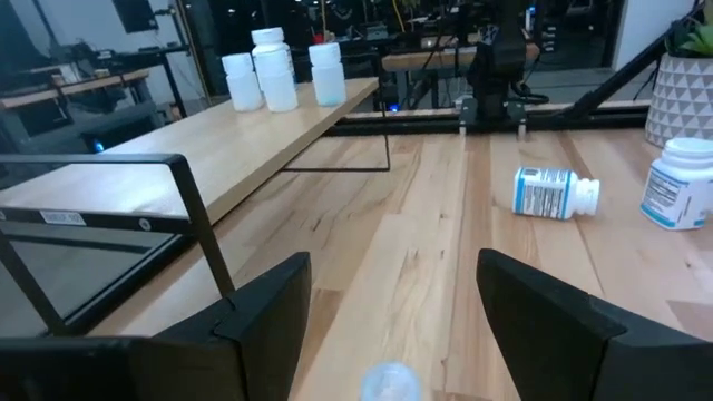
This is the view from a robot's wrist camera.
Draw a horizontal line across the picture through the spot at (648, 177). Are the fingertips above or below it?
Below
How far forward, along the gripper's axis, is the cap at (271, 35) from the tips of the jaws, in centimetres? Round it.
33 cm
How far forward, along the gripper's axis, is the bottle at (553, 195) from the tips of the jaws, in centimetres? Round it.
28 cm
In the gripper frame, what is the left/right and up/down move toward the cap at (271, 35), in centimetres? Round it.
Left 11 cm, up 9 cm
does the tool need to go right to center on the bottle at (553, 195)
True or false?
True
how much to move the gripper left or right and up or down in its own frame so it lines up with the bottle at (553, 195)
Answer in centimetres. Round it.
Right 20 cm, down 7 cm
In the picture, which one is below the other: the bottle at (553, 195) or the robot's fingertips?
The robot's fingertips
